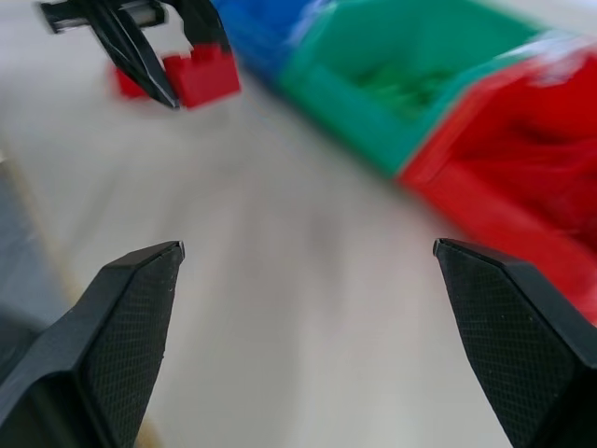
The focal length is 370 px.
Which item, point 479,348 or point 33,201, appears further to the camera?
point 33,201

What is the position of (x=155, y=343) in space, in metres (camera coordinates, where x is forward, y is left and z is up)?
(0.081, 0.030, -0.026)

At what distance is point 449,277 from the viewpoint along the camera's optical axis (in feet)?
0.31

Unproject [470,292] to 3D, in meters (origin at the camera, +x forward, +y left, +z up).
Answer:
(0.084, -0.041, -0.016)

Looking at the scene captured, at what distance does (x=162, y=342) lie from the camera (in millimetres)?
87

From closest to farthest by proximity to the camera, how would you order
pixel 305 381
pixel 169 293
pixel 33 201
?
pixel 169 293 → pixel 305 381 → pixel 33 201

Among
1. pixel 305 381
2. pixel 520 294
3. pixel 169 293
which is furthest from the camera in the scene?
pixel 305 381

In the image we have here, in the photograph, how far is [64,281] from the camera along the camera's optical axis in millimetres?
210

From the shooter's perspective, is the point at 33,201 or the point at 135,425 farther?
the point at 33,201

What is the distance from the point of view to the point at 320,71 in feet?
0.89

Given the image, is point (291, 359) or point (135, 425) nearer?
point (135, 425)

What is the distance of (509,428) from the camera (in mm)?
68

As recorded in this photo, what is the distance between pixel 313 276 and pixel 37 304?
15.6cm

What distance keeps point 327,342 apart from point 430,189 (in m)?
0.13

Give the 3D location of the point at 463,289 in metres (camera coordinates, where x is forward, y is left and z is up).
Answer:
(0.088, -0.041, -0.016)

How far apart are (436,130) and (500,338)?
17.4cm

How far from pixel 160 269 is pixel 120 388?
0.03 m

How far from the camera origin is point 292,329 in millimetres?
194

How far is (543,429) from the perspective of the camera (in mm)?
61

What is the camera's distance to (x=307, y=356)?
184 millimetres

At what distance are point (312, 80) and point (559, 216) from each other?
190 millimetres

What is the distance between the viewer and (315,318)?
0.652 feet

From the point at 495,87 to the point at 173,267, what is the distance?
20.8 centimetres
